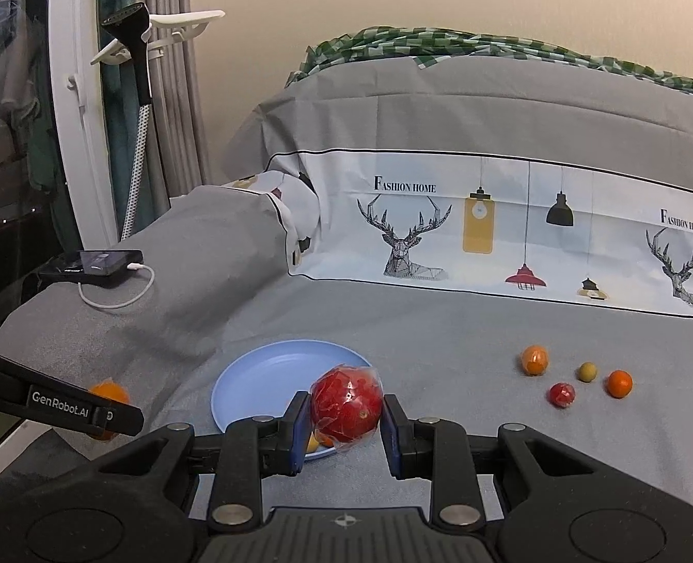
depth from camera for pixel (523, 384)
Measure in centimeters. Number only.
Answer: 44.9
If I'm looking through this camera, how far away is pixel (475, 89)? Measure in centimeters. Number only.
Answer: 68.4
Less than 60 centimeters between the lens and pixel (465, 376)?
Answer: Yes
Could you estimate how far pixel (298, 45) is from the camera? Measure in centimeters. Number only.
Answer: 93.0
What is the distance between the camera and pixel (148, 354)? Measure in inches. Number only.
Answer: 16.1
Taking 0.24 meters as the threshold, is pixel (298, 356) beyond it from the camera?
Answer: Yes
